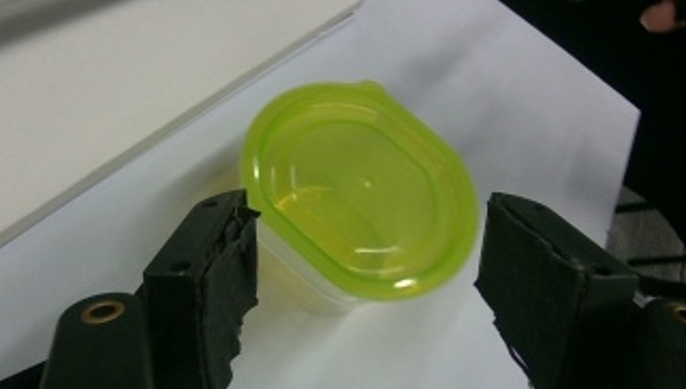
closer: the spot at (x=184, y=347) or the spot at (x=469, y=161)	spot at (x=184, y=347)
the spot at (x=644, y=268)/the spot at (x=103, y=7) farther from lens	spot at (x=644, y=268)
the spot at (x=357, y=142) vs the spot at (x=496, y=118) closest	spot at (x=357, y=142)
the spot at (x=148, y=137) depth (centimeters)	23
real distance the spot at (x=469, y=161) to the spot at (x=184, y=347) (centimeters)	28
